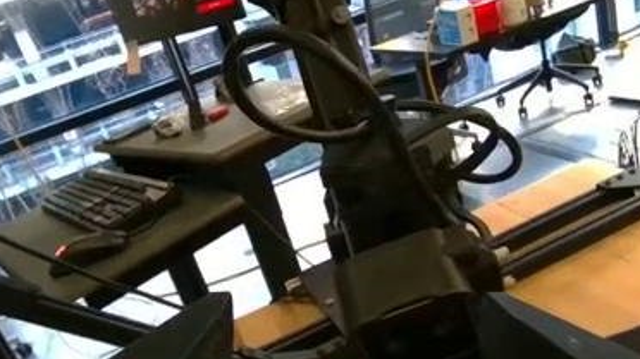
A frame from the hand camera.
### What's the camera's distance to the surface at (568, 179), in centimeters? Answer in a sentence.
I'd estimate 77.3 centimetres.

### Report the depth value at the surface at (556, 225). Give it in centimeters. Answer in a sentence.
The surface at (556, 225) sits about 67.4 centimetres away.

### What's the distance from my viewpoint to the surface at (422, 52), in centimeters? Answer in a sentence.
It's 249.4 centimetres away.

